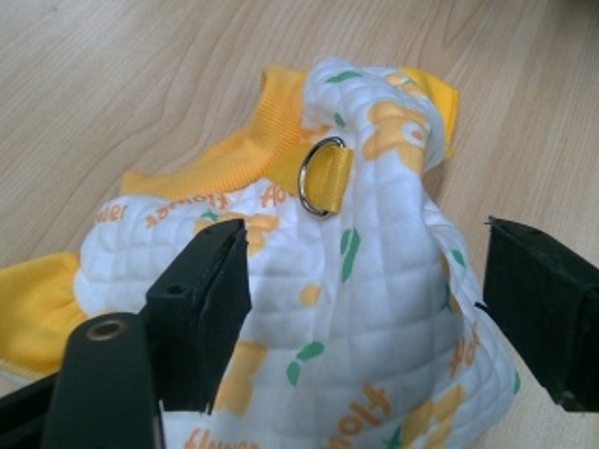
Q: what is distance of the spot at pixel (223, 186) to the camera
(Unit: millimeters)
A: roughly 171 millimeters
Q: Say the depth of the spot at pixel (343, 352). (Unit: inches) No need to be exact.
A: roughly 4 inches
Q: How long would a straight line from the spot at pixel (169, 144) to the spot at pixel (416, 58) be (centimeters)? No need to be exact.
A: roughly 14 centimeters
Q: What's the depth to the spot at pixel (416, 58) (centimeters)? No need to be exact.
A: roughly 23 centimeters
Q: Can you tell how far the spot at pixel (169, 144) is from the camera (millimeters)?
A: roughly 208 millimeters
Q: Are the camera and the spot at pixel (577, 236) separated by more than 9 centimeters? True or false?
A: true
